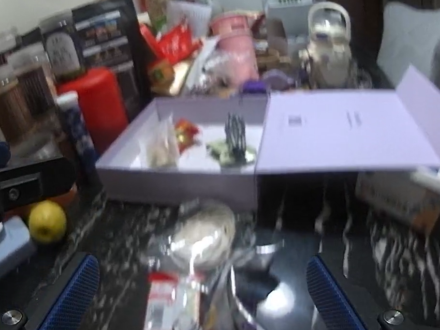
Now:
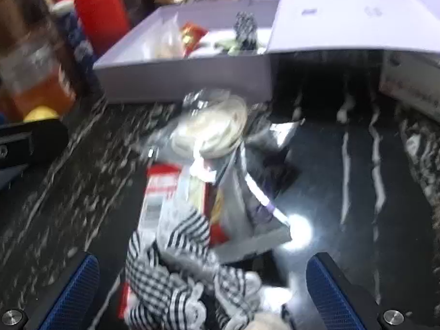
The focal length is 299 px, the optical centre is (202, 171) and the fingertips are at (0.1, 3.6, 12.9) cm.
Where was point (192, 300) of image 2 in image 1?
out of view
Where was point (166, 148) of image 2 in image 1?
[165, 260]
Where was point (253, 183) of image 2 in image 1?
[240, 304]
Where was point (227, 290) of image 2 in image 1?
out of view
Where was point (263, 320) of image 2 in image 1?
out of view
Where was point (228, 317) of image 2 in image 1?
out of view
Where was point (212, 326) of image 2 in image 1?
out of view
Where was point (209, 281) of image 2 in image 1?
out of view
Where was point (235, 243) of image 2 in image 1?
out of view
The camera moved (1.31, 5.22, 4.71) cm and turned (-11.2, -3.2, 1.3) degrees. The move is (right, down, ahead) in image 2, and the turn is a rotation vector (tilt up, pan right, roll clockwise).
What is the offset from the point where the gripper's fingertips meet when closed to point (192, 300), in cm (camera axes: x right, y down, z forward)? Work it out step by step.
Same point in image 1: out of view, so can't triangulate
Estimated depth ≈ 12.2 cm
Right of the camera ≈ -0.4 cm
Down from the camera ≈ 5.6 cm
Offset = (right, down, depth) - fingertips = (-0.4, 5.6, 12.2) - (0.1, 3.6, 12.9) = (-0.5, 2.0, -0.7) cm
Between the fingers? maybe
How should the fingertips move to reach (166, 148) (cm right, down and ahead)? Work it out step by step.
Same point in image 1: (165, 260)
Lens distortion: small
Corrected for the turn = (165, 260) rotated by (11.2, 3.2, -1.3) degrees = (184, 199)
Disparity in y = 199 - 148 = 51 px
Pixels from centre = 199 - 171 = 28 px
Depth = (focal length · move down - pixels from centre · move ahead) / disparity = (299 · 5.22 - 28 · 4.71) / 51 = (1560.78 - 131.88) / 51 = 1428.9 / 51 = 28.0 cm
Right of the camera = (x - centre x) · depth / focal length = (166 - 202) · 28.0 / 299 = -3.4 cm
Down from the camera = (y - centre y) · depth / focal length = (148 - 171) · 28.0 / 299 = -2.2 cm
Offset = (right, down, depth) - fingertips = (-3.4, -2.2, 28.0) - (0.1, 3.6, 12.9) = (-3.5, -5.8, 15.1) cm
Between the fingers? no
